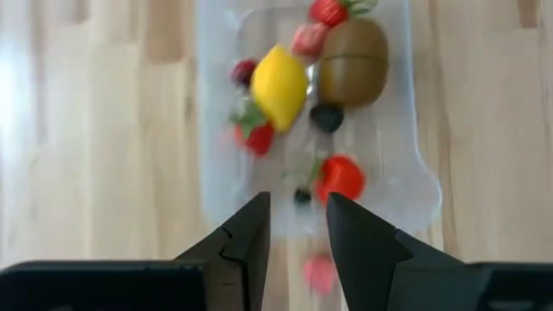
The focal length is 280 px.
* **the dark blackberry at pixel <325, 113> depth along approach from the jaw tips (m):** 0.13
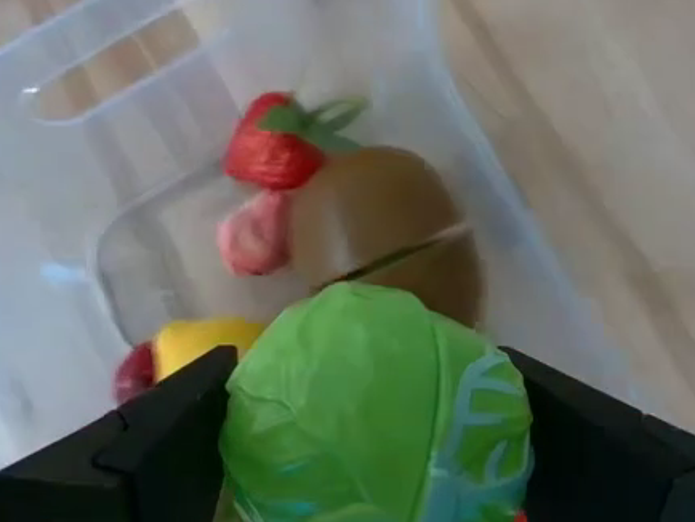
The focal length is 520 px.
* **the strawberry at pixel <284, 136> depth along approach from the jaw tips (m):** 0.06
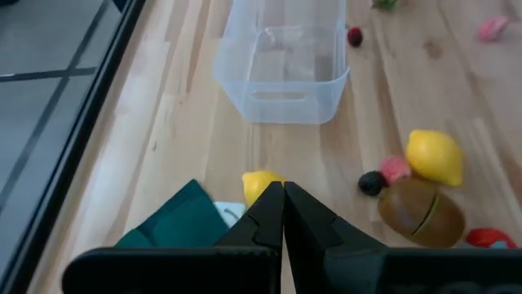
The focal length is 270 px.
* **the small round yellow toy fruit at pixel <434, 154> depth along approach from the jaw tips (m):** 0.13
